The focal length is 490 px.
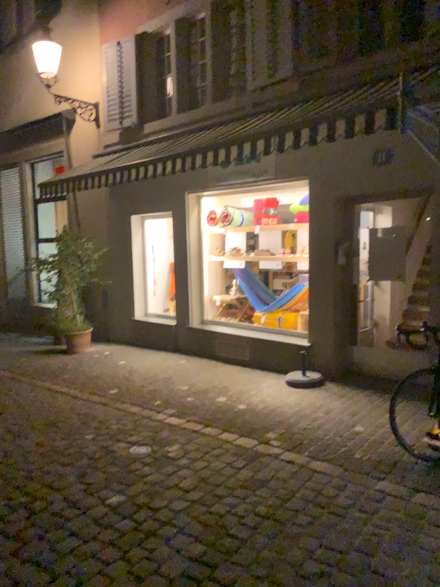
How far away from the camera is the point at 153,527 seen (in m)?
2.88

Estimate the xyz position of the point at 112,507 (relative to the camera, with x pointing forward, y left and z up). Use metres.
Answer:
(3.12, 0.68, -1.41)

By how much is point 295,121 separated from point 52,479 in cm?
362

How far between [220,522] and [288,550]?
1.53 ft

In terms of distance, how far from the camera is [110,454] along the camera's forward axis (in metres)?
3.94

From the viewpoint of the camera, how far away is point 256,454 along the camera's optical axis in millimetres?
3848

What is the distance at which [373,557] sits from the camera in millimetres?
2559

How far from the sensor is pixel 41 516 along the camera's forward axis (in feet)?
9.92

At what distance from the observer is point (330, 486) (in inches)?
131

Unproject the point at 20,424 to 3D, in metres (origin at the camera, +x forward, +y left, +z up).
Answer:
(4.62, 1.88, -1.30)

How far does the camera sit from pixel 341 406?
4.77 metres

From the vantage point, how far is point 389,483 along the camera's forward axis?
3320 millimetres

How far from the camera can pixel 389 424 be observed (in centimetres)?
362

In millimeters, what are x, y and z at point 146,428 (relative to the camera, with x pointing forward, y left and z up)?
(4477, 665, -1302)
